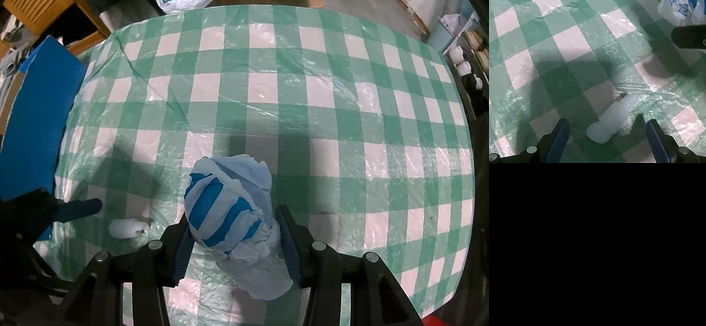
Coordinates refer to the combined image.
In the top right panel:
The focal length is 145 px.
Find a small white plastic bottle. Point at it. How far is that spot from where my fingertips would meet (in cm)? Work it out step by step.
Where the fingertips would meet: at (606, 120), depth ≈ 13.1 cm
Small white plastic bottle: at (611, 121), depth ≈ 12.1 cm
Forward = object depth − fingertip depth = 12.1 − 13.1 = -1.0 cm
Right of the fingertips ≈ 0.4 cm
Down from the fingertips ≈ -0.2 cm
Distance = √(forward² + right² + down²) = √((-1.0)² + 0.4² + (-0.2)²) = 1.1 cm
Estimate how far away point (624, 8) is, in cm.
15.9
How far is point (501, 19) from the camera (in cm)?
13.1
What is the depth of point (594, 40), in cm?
14.7
